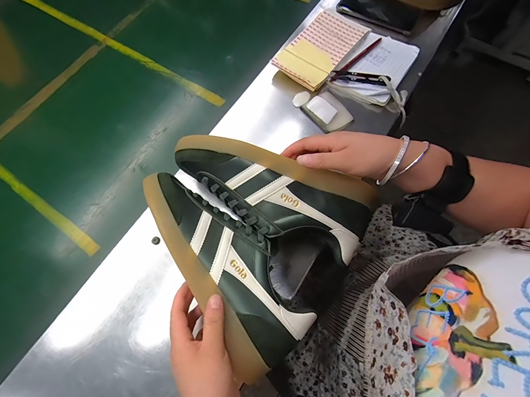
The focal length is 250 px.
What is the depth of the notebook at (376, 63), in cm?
47.3
